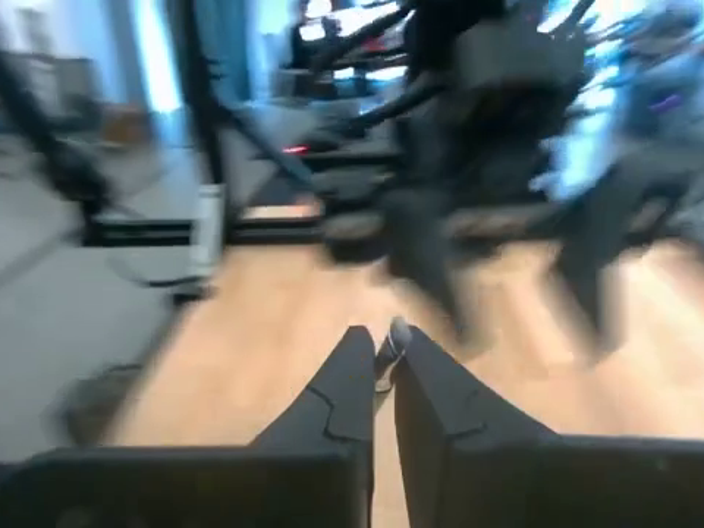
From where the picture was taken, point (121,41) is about 458.7 cm away.
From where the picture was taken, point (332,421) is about 6.3 cm away.
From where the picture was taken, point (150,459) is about 3.3 cm away.
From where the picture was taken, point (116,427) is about 44.4 cm away.
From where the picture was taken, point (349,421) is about 6.3 cm away.
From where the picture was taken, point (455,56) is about 25.1 cm away.
